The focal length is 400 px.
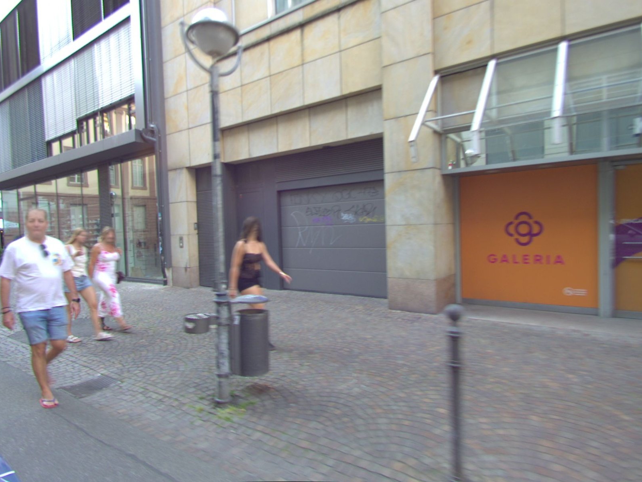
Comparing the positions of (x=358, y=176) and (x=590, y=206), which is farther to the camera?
(x=358, y=176)

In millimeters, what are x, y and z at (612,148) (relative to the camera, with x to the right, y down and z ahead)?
(3846, -1191, 5611)

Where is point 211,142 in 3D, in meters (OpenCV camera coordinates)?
(-0.97, -0.84, 3.45)

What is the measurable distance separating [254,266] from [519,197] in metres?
4.55

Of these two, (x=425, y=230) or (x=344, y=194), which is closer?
(x=425, y=230)

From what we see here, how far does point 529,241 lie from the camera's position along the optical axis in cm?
687

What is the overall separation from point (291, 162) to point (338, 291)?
300cm

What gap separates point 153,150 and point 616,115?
33.3 feet

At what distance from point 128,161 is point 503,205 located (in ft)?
35.2

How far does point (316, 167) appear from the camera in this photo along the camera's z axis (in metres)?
8.60

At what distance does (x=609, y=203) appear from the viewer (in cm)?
618

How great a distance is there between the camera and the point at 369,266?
26.9ft

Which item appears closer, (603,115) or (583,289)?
(603,115)

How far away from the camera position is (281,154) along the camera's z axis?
898 centimetres

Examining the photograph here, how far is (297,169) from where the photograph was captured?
29.1ft

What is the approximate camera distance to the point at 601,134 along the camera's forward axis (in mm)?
5449

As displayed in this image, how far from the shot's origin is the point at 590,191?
6376 mm

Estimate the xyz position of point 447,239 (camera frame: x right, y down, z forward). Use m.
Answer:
(2.17, -0.02, 7.09)

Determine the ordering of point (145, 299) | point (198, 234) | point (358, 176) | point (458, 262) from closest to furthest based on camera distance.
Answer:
1. point (458, 262)
2. point (358, 176)
3. point (145, 299)
4. point (198, 234)

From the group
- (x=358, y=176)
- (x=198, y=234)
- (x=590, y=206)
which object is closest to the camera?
(x=590, y=206)

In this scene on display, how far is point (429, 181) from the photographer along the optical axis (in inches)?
261

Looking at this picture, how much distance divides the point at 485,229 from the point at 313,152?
375 cm

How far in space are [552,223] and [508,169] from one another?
1.08 meters
